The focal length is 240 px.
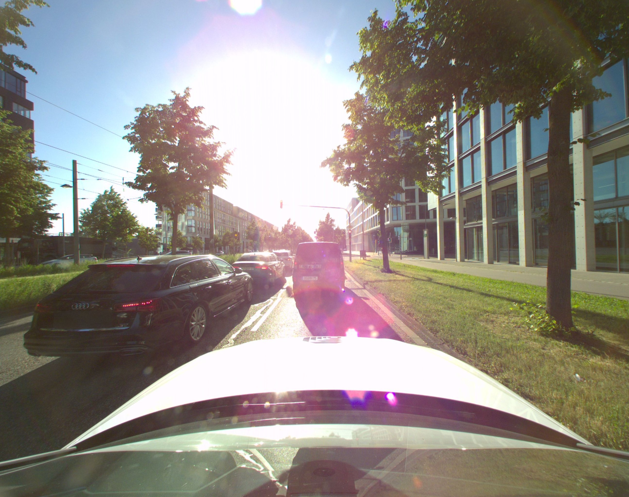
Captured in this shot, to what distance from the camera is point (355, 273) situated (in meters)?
13.1

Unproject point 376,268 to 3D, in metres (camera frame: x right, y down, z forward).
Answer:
(3.79, 1.40, 15.33)

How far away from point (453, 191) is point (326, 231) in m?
45.0

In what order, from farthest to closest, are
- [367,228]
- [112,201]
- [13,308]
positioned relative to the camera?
[367,228] → [112,201] → [13,308]

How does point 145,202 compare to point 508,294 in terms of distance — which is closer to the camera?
point 508,294

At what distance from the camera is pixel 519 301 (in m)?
6.11

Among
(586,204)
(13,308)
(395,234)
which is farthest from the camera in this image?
(395,234)

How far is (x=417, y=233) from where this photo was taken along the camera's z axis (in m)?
52.5

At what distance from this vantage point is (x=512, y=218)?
20.0 m

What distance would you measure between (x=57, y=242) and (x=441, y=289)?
43523mm

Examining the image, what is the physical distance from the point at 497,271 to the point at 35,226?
40.6m

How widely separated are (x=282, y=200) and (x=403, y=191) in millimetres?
13183

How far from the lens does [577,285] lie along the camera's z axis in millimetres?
8895

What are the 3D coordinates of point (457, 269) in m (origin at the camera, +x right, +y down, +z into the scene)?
(9.73, 1.56, 16.47)

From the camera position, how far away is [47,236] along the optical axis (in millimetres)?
27005

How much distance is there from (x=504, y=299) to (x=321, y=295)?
5.01m

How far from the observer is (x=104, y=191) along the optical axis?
3417 cm

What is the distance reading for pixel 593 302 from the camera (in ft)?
20.0

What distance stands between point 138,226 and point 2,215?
10.00m

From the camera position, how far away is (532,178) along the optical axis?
18.5 metres

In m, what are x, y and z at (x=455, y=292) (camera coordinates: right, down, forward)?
(4.31, 1.41, 7.42)

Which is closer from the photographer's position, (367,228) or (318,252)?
(318,252)

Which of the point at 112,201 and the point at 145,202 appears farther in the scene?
the point at 112,201
